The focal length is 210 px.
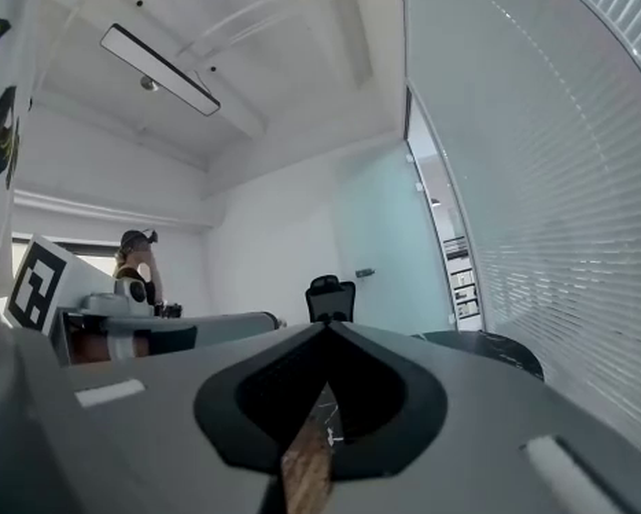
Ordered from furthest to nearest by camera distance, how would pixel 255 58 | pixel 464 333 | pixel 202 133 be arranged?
1. pixel 202 133
2. pixel 255 58
3. pixel 464 333

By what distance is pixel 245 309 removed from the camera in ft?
9.170

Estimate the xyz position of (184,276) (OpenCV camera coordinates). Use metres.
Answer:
(-2.002, 0.348, 2.806)

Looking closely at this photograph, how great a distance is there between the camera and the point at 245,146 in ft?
9.226

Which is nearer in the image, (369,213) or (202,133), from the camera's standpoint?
(369,213)

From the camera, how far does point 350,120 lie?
224.4 cm

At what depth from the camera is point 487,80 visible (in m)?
0.406

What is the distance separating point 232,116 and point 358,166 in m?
1.732

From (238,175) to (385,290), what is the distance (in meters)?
2.582

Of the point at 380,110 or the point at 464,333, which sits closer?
the point at 464,333

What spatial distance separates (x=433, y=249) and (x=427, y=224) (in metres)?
0.270

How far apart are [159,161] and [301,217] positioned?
2.233 m

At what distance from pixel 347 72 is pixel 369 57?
35.7cm

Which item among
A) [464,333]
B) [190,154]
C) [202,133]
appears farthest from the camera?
[190,154]

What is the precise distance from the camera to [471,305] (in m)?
2.093

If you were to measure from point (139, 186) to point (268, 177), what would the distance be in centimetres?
172.2

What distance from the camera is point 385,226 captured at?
2.145 meters

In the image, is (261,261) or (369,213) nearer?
(369,213)

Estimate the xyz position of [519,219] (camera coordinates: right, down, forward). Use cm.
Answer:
(71.1, -10.6, 55.0)

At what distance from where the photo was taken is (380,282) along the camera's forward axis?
85.72 inches

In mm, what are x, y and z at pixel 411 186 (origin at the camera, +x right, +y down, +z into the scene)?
(996, -754, 2040)

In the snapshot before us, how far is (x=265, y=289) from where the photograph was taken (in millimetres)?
2668

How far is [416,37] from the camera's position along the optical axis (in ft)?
2.218
